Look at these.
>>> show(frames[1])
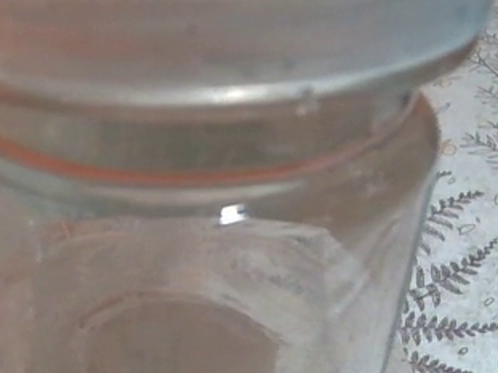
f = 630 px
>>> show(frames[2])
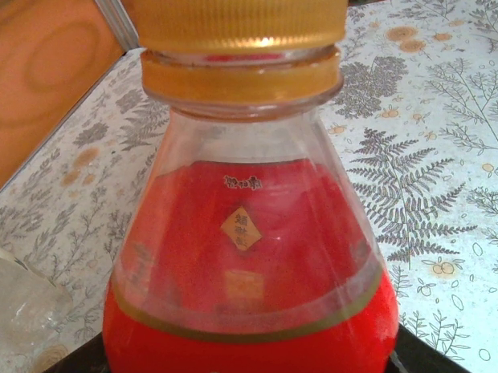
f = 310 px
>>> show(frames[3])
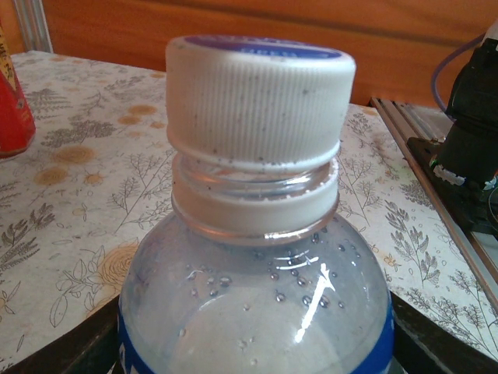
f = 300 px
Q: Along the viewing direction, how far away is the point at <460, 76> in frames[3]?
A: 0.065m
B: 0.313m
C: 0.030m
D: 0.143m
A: B
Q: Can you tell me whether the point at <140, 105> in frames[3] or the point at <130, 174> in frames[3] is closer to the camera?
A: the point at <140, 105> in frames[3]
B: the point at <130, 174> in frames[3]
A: B
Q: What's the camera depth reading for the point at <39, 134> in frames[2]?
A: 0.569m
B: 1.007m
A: A
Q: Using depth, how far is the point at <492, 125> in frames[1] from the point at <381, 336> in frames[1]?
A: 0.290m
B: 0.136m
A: B
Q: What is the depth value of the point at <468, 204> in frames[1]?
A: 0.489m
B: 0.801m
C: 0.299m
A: C
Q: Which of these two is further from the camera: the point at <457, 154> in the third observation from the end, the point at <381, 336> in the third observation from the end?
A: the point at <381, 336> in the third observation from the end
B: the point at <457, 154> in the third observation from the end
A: B
